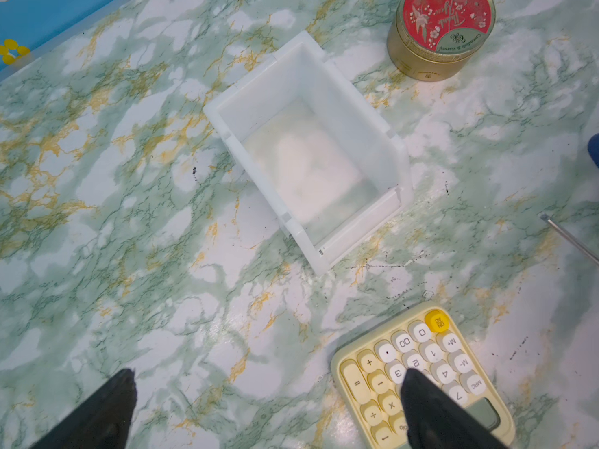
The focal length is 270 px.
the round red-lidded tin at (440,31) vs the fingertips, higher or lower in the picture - Higher.
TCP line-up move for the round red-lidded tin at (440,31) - Right by 7.5 in, up by 5.2 in.
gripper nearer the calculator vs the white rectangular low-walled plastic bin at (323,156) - The calculator.
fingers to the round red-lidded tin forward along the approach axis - 11.2 in.
